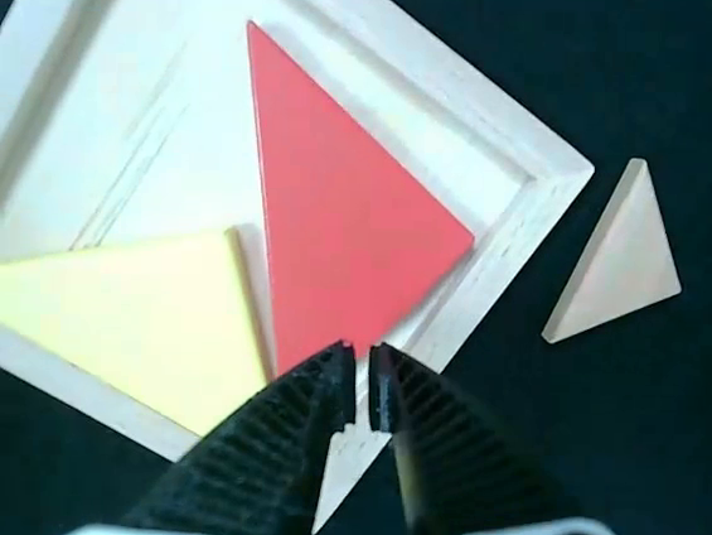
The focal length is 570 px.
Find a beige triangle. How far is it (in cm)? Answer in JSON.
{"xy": [625, 271], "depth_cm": 14.3}
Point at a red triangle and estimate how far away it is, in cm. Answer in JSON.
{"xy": [362, 240], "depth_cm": 14.3}
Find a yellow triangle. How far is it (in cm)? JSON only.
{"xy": [153, 316], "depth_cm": 14.6}
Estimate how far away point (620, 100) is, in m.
0.14
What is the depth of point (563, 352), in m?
0.16
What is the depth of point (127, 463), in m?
0.16
